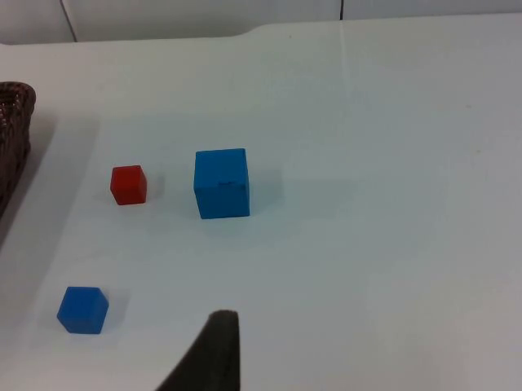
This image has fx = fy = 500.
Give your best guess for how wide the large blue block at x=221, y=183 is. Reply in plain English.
A grasp on the large blue block at x=221, y=183 requires a jaw opening of about 5.2 cm.
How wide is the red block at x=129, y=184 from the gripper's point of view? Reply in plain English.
Side to side, the width of the red block at x=129, y=184 is about 3.8 cm.
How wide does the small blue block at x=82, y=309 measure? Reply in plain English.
The width of the small blue block at x=82, y=309 is 4.0 cm.
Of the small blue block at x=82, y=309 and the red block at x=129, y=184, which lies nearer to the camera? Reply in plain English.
Weighing the small blue block at x=82, y=309 against the red block at x=129, y=184 for camera distance, the nearer is the small blue block.
